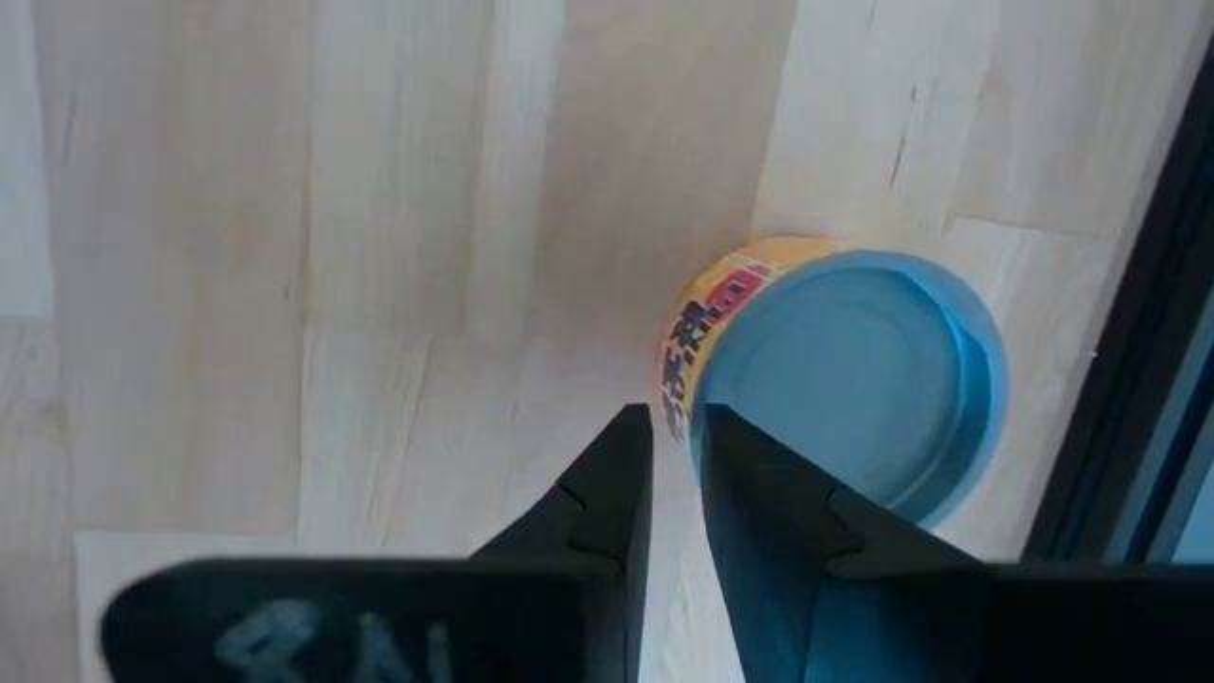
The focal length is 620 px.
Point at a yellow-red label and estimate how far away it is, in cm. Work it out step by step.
Pixel: (744, 274)
Edge pixels: (660, 396), (792, 237)
Apparent span = √((792 − 660)² + (396 − 237)²) = 207 px
Real span ≈ 4.5 cm
Distance = focal length × real span ÷ apparent span = 620 × 4.5 ÷ 207 = 13.5 cm
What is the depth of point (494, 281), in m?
0.133
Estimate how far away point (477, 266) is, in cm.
13.2
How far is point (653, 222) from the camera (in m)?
0.134
